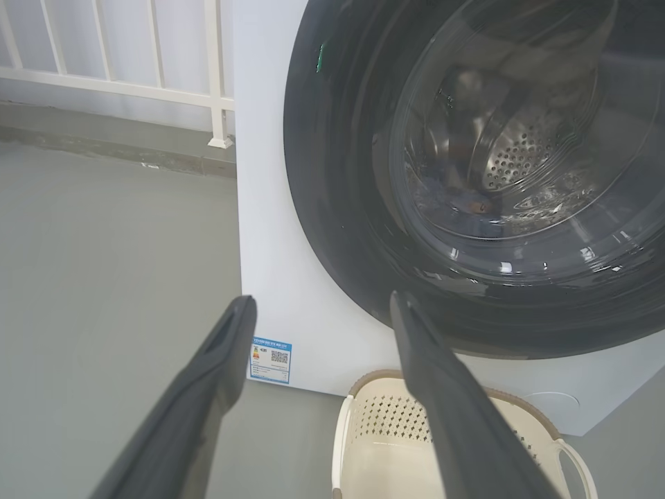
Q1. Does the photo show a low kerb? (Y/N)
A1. Y.

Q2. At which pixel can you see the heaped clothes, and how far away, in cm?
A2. I can't see the heaped clothes here.

